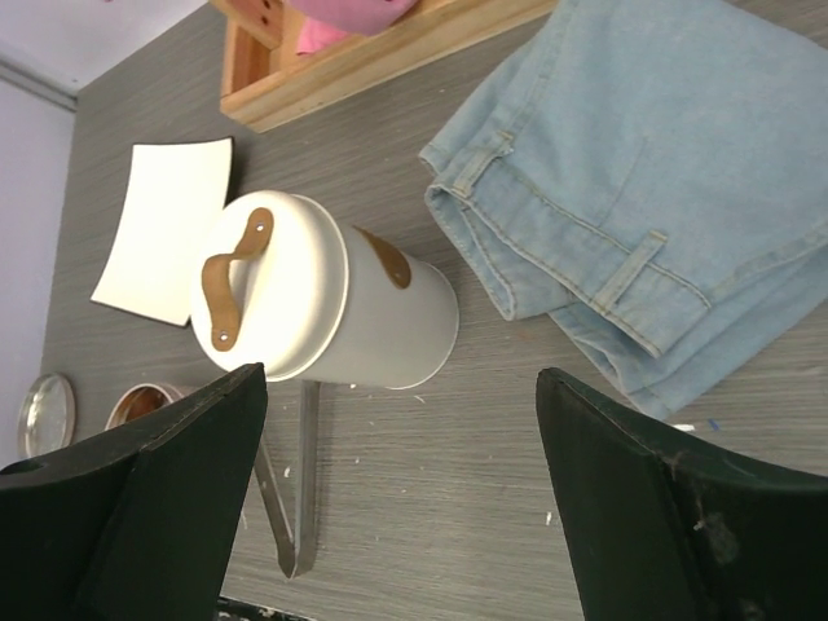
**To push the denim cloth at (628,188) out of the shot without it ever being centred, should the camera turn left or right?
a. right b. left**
b

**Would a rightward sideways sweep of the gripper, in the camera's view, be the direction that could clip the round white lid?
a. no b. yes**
a

